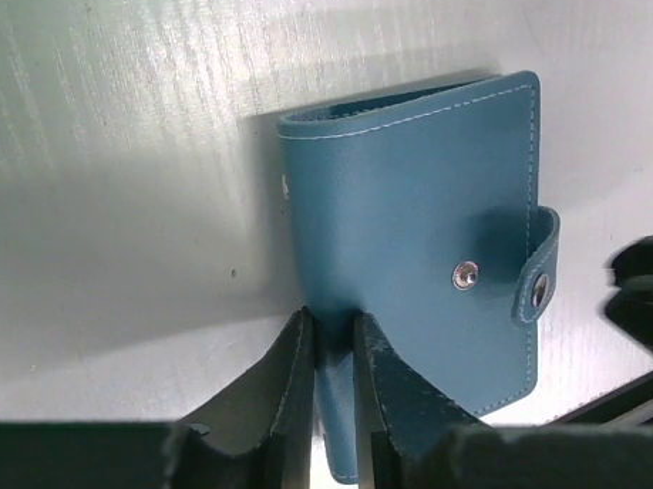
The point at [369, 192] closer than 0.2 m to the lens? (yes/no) yes
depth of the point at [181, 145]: approximately 0.13 m
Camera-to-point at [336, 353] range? approximately 0.15 m
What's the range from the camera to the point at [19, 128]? approximately 0.12 m
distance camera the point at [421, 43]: approximately 0.15 m
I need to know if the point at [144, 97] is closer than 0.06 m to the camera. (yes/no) no
